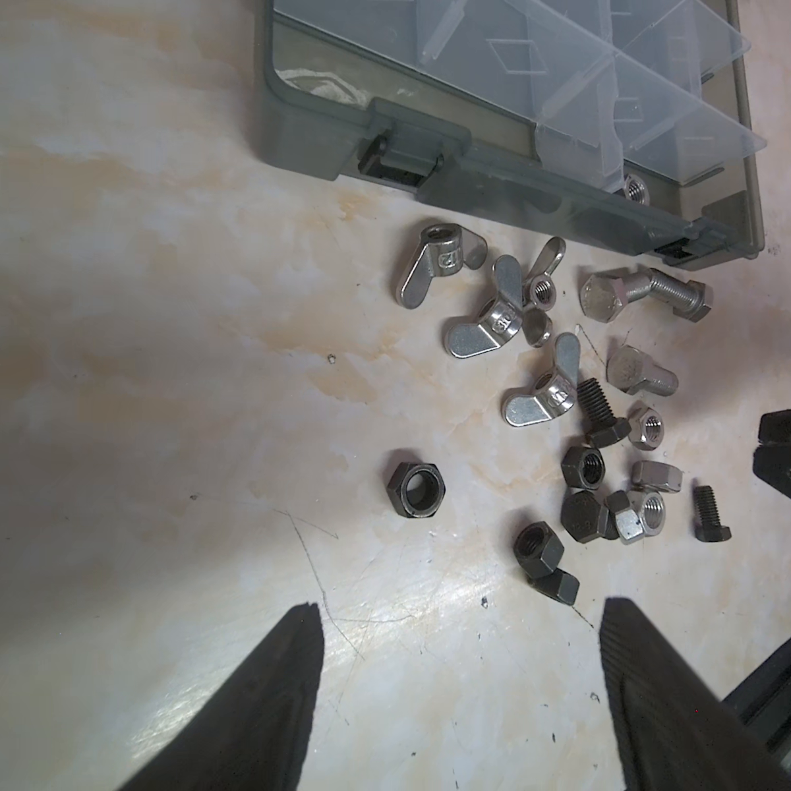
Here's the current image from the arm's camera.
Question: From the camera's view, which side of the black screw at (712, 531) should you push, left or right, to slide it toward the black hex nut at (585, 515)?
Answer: right

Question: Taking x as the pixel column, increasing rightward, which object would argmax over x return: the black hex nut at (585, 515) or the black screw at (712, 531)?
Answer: the black screw

